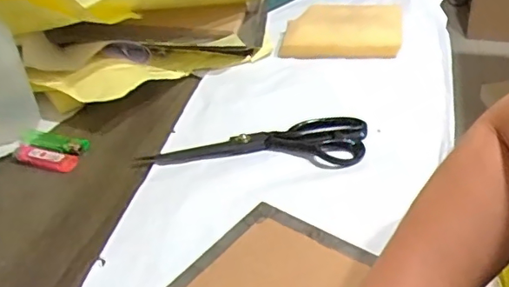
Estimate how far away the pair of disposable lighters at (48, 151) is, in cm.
60.6
